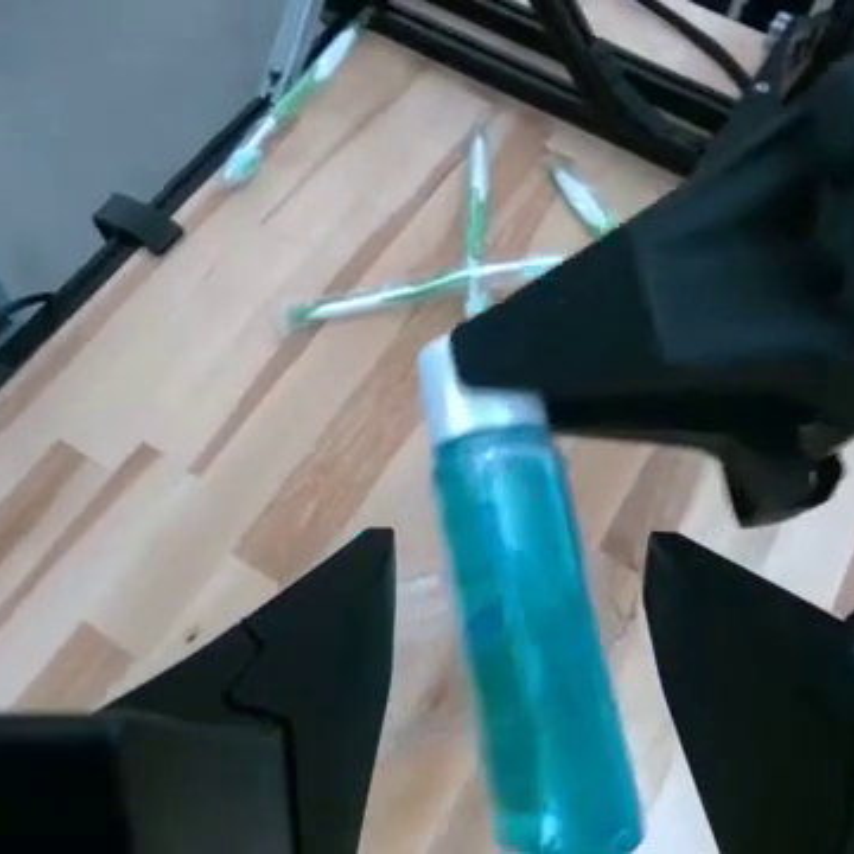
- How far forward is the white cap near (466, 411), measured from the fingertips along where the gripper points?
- 33mm
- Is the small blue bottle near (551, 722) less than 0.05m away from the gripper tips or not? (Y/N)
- Y
